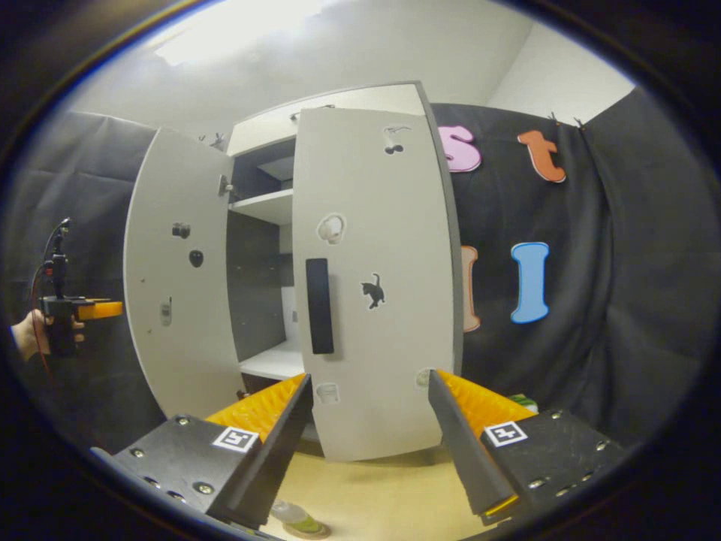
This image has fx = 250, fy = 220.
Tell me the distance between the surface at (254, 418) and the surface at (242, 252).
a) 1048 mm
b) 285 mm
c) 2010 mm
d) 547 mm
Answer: d
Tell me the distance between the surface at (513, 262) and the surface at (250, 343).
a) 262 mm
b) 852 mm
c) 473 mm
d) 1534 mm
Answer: b
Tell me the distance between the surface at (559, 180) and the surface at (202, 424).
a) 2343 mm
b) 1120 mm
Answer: b
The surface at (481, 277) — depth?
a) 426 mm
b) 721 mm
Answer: b
